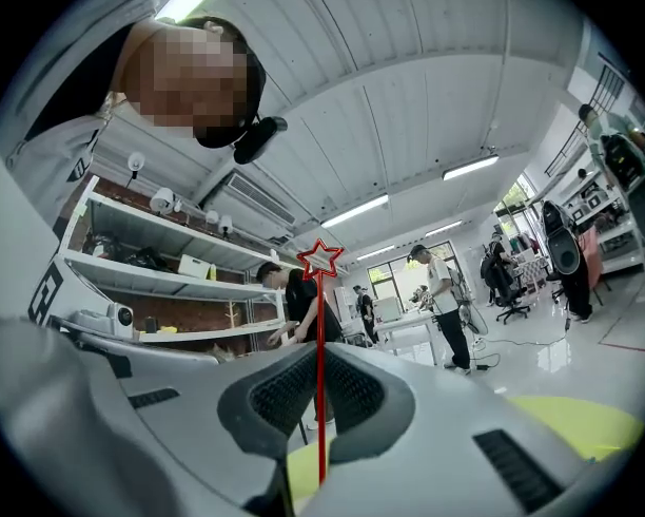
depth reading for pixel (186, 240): 1.26 meters
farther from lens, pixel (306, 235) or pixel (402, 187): pixel (306, 235)
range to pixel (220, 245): 1.51 meters
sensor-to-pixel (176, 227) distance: 1.09 meters
